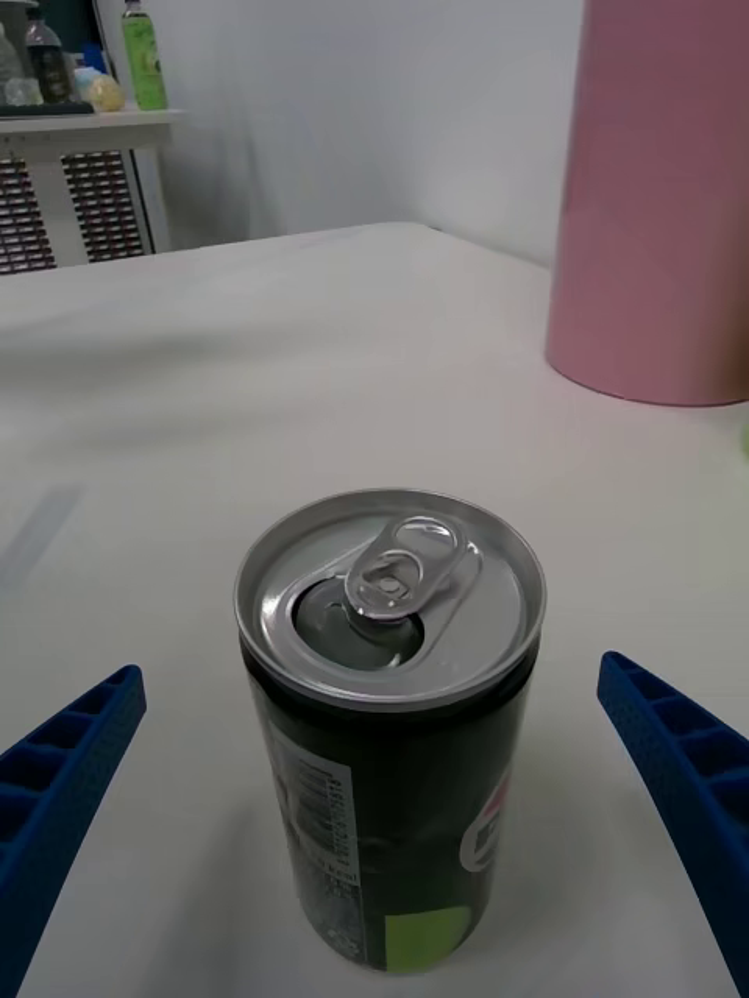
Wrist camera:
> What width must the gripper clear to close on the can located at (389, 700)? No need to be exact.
~0.05 m
